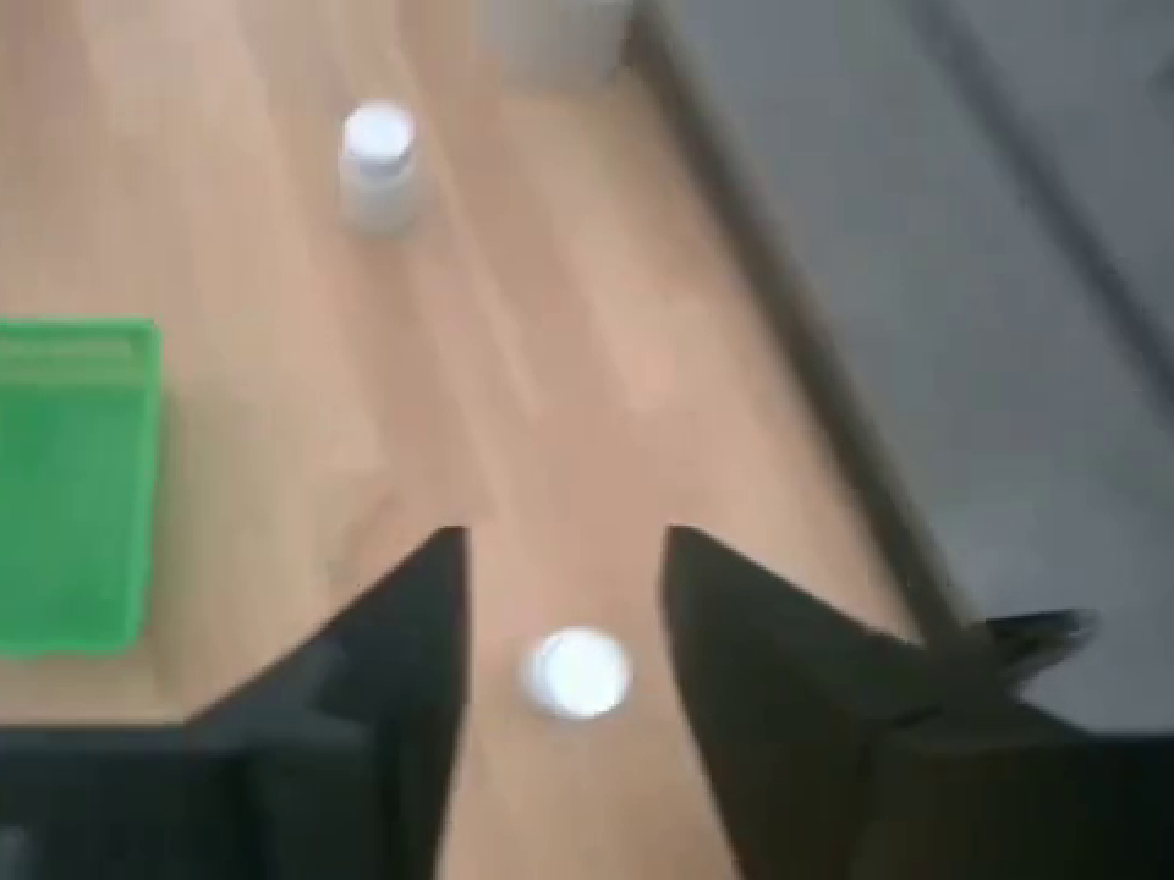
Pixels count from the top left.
In real life, the bottle @ [375, 167] is about 7.6cm long.
The real-world width of the bottle @ [375, 167] is close to 4.1cm.
